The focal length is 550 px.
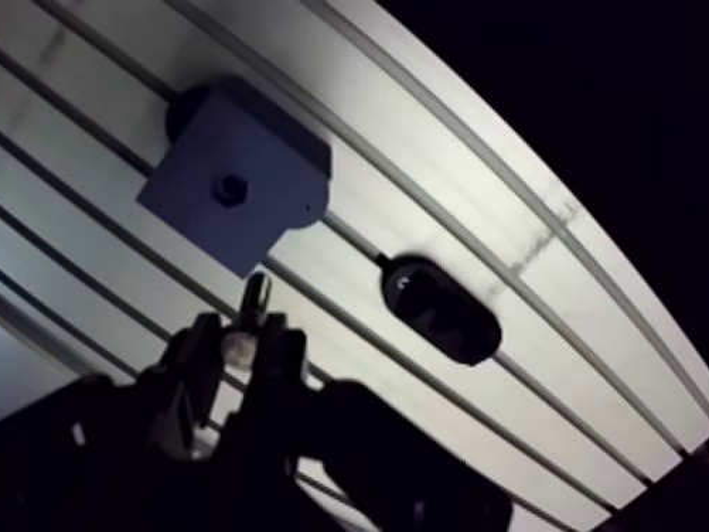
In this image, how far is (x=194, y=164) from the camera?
26.4 centimetres

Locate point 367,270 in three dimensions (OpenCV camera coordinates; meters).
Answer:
(0.009, 0.003, 0.371)

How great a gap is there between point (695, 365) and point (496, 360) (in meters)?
0.205

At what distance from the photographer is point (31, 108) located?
1.019 ft

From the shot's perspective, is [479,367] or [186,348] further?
[479,367]

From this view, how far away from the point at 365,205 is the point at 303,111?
73 mm

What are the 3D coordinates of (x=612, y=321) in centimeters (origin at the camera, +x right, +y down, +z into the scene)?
(20.5, 4.3, 39.7)

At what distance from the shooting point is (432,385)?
420 millimetres

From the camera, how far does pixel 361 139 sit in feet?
1.116

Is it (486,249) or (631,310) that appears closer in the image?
(486,249)

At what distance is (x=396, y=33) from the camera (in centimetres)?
30.5

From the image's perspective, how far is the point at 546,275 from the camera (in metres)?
0.377

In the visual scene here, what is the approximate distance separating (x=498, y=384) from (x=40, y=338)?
0.373 metres

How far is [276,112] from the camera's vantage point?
30.0 centimetres

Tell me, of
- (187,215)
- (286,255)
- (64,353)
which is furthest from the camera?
(64,353)

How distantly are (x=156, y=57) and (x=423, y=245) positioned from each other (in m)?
0.214

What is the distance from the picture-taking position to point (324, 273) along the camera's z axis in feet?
1.219

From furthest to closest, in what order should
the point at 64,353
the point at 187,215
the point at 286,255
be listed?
the point at 64,353 → the point at 286,255 → the point at 187,215

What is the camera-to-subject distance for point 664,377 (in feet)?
1.393

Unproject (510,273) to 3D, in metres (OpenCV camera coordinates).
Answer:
(0.113, 0.005, 0.383)
